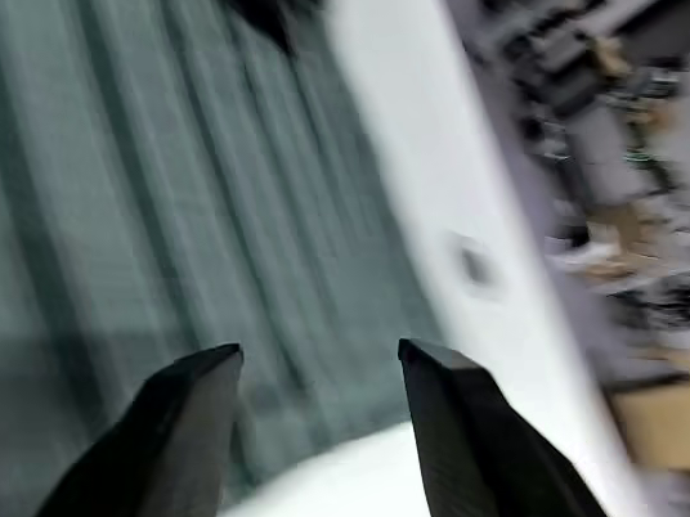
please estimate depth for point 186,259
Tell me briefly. The depth of point 186,259 is 16.7 centimeters.
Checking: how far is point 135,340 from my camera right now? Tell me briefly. From the lens, point 135,340 is about 13.8 centimeters away.
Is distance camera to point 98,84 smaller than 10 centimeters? nope
